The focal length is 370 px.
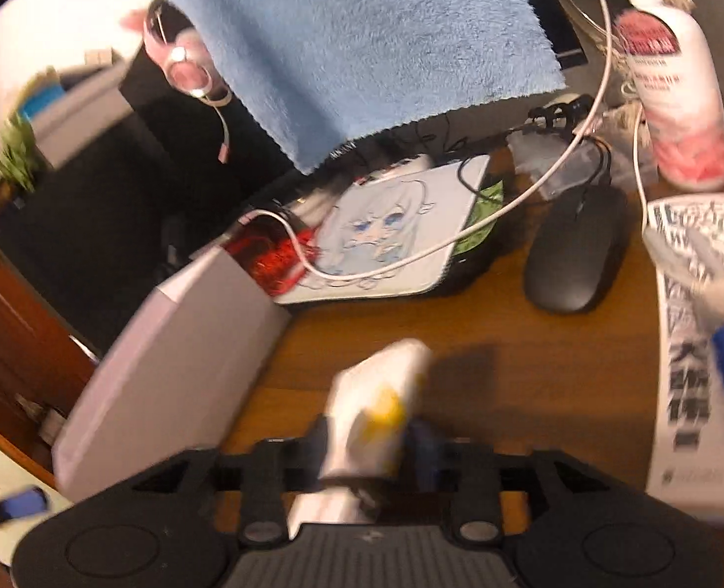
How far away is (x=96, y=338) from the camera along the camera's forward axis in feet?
1.54

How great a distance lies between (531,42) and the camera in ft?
0.86

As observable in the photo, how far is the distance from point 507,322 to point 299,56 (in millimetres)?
356

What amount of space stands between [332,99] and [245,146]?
0.17 m

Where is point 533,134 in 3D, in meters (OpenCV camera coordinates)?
(0.169, -0.165, 0.316)

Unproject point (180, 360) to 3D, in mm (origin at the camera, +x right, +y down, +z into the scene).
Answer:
(-162, 56, 296)

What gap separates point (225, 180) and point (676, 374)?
2.021 feet

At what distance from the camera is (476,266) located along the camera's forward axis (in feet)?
0.93

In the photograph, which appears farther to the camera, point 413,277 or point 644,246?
point 413,277

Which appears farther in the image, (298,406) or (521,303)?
(298,406)

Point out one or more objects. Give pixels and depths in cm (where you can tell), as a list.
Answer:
- black mouse [575, 252]: 20.4 cm
- pink bottle [677, 87]

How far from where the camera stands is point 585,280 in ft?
0.63

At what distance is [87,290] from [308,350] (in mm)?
410

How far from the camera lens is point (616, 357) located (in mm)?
159

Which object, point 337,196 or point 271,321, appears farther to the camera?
point 337,196

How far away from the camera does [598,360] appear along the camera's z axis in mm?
166

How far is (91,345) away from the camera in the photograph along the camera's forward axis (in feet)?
1.55

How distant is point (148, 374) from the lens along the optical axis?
0.27 meters
